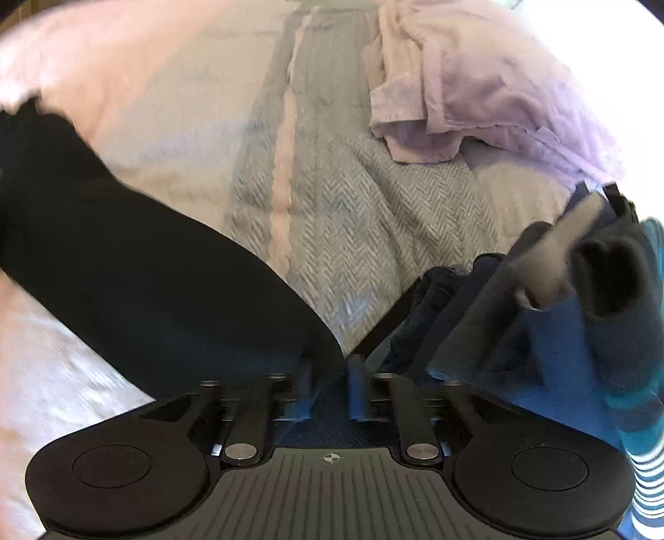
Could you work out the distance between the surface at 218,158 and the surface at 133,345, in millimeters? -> 226 millimeters
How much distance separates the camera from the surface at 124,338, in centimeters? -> 17.5 centimeters
